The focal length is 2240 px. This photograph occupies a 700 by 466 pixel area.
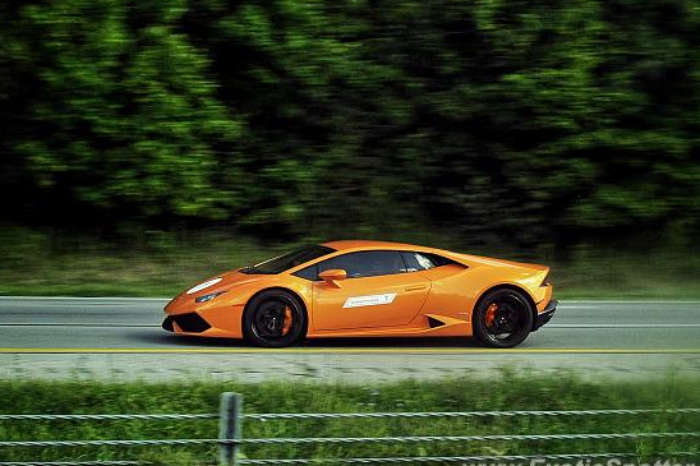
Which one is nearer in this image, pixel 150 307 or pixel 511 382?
pixel 511 382

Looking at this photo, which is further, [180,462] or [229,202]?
[229,202]

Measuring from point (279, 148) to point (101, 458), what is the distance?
29.9m

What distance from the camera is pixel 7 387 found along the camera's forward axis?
18795 mm

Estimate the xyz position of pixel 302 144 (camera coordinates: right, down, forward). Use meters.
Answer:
(-0.98, -1.80, 45.63)

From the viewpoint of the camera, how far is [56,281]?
38.9 metres

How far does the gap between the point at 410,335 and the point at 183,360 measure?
3156 millimetres

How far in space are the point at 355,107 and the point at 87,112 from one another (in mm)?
6329

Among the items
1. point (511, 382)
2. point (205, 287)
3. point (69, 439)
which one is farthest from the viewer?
point (205, 287)

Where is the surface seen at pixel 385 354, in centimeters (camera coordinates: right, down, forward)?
(38, 130, 2405)

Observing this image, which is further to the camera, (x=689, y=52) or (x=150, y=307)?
(x=689, y=52)

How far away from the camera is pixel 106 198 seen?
141ft

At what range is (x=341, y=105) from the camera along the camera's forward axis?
4531 cm

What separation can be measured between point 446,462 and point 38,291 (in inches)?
890

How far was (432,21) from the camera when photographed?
45742mm

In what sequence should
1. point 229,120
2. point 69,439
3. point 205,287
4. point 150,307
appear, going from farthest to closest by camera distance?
1. point 229,120
2. point 150,307
3. point 205,287
4. point 69,439

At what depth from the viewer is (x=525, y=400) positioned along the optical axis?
18.8 m

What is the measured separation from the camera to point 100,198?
1690 inches

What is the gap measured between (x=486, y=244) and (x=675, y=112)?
4675mm

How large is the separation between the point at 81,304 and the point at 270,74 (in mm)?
12853

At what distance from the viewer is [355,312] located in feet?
80.0

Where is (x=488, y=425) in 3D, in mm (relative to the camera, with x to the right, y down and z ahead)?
(1023, 1424, 16527)

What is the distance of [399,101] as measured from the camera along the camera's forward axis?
45.7 meters
